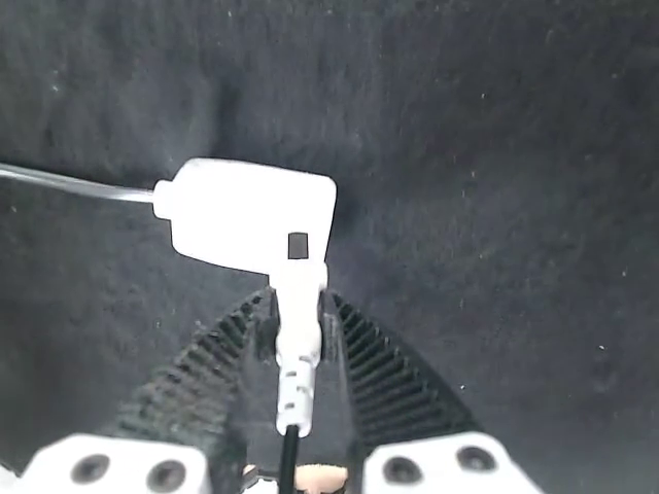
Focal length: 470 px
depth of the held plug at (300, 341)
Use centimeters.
11.9 cm
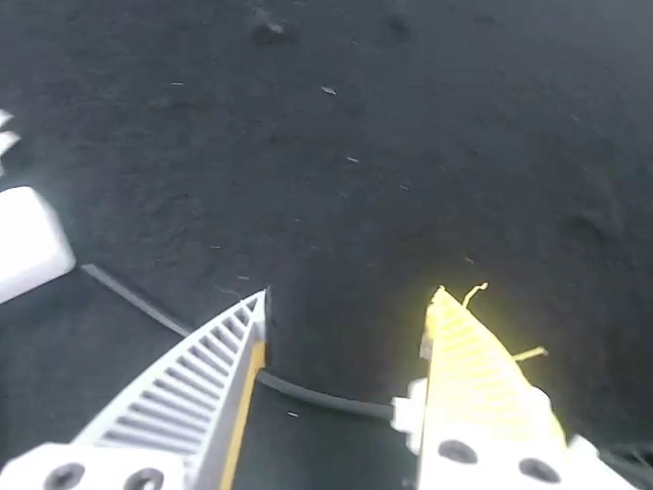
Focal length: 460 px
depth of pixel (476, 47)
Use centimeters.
28.0 cm
